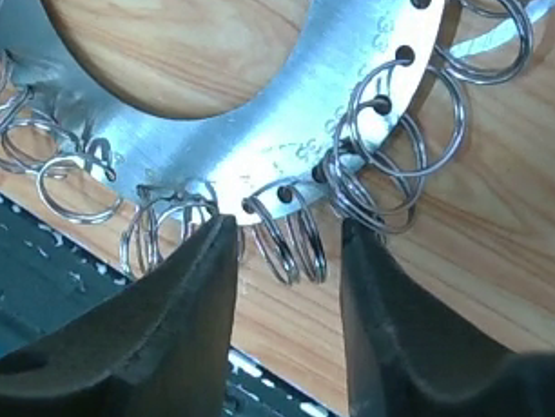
1. Depth of the spot at pixel (97, 385) from the viewer?
A. 2.2 centimeters B. 6.4 centimeters C. 3.7 centimeters
B
2. How far is the spot at pixel (320, 0) from where the picture was taken?
A. 25.1 centimeters B. 14.0 centimeters C. 44.8 centimeters D. 7.8 centimeters
B
3. what is distance of the spot at pixel (338, 118) to the camera
A. 28.3 centimeters B. 14.8 centimeters
B
4. If I'm looking through this camera, how far away is the spot at pixel (494, 213)?
A. 14.1 centimeters B. 27.1 centimeters
A
5. I need to know: is the spot at pixel (367, 292) over 4 centimeters from the camera?
A. No B. Yes
B
6. quick check: the spot at pixel (35, 147) or the spot at pixel (320, 193) closer to cam?
A. the spot at pixel (320, 193) B. the spot at pixel (35, 147)
A
7. If I drew a straight line from the spot at pixel (494, 213) to the spot at pixel (35, 147), how long would it be?
A. 23.3 centimeters B. 40.3 centimeters C. 13.5 centimeters D. 7.8 centimeters
C
8. Measure the straight-line distance from the spot at pixel (320, 0) to the spot at pixel (97, 385).
A. 21.6 centimeters B. 9.9 centimeters C. 4.5 centimeters D. 2.1 centimeters
B
